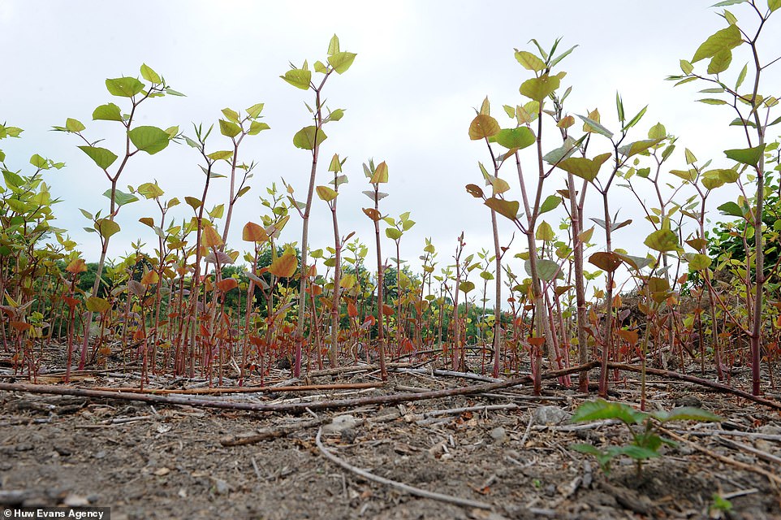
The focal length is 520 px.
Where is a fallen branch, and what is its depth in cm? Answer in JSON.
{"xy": [398, 483], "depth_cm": 54.1}
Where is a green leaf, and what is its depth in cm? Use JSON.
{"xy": [607, 412], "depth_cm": 50.6}
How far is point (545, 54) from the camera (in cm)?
73.8
